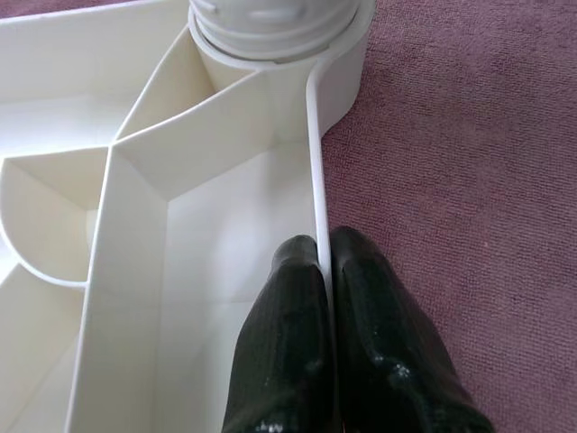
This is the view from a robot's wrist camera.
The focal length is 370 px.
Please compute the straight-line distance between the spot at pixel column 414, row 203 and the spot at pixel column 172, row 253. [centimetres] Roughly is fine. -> 9
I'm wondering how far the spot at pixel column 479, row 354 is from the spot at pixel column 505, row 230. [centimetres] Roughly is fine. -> 4
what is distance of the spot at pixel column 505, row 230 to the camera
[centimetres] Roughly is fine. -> 12
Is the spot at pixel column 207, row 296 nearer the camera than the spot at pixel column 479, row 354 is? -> no
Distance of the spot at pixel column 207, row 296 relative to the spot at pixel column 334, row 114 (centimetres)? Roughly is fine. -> 8
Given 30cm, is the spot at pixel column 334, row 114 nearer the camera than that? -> yes
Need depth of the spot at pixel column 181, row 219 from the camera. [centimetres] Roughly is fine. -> 15
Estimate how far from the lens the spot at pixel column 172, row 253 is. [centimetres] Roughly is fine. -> 14
